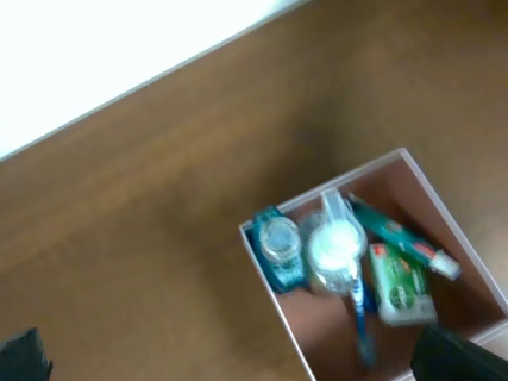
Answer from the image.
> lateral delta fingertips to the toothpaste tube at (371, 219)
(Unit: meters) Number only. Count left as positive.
-0.158
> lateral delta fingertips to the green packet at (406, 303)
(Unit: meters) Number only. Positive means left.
-0.187
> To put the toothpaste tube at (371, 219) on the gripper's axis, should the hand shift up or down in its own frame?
down
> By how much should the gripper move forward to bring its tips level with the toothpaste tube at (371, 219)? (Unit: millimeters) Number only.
323
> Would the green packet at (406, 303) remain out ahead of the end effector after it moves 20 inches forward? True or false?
false
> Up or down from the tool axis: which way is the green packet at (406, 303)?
down
